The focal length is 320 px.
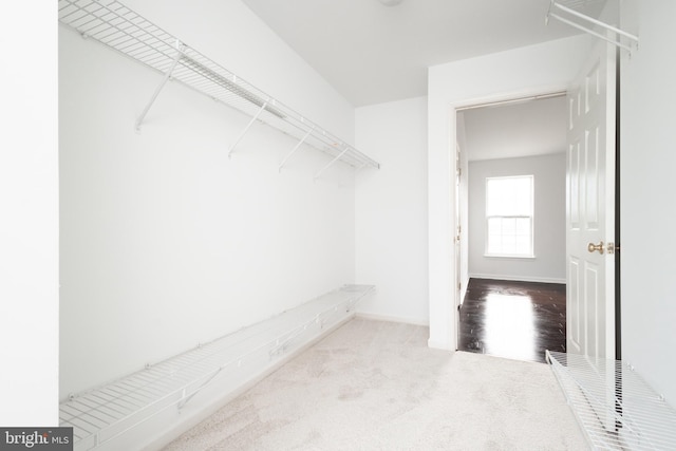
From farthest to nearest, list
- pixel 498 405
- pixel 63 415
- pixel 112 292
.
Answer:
1. pixel 498 405
2. pixel 112 292
3. pixel 63 415

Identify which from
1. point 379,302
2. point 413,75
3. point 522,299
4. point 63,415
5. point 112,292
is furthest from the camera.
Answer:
point 522,299

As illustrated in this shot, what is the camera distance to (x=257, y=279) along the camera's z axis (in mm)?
2189

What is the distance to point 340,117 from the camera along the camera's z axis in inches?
137

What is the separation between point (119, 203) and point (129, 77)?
1.84ft

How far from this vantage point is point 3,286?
26.7 inches

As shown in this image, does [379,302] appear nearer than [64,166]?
No

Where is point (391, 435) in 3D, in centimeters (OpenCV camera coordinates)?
(28, 108, 163)

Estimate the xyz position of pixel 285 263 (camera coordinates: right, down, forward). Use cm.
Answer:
(-42, 30, 252)

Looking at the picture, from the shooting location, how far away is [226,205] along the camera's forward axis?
1933mm

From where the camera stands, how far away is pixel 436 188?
2.94 meters

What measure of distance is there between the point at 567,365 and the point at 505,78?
227 centimetres

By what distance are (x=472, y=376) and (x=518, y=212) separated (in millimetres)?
5436

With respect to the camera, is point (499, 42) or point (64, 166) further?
point (499, 42)

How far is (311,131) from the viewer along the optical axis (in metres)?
2.29

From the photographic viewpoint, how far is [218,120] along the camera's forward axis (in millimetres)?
1852

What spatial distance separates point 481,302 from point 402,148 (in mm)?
2752

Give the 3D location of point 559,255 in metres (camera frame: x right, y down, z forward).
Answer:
(4.41, 0.59, 6.29)

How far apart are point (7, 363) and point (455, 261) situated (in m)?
2.94

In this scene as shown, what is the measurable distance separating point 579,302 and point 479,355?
3.13 ft

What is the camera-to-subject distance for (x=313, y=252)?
2947mm

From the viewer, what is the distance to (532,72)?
2.58 meters

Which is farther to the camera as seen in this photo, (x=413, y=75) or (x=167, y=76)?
(x=413, y=75)
